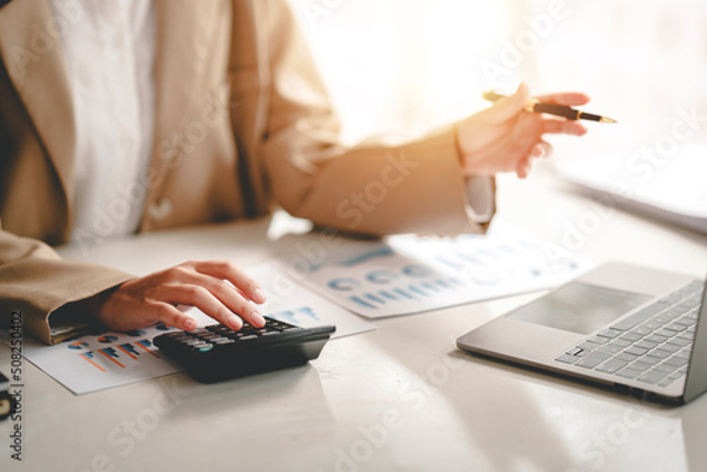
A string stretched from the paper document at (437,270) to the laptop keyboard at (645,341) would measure 29.7 cm.
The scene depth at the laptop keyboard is 100.6 cm.
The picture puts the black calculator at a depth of 95.2 cm.
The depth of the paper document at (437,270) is 125.1 cm.
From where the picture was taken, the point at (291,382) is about 96.6 cm away.
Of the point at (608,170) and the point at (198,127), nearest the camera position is the point at (198,127).
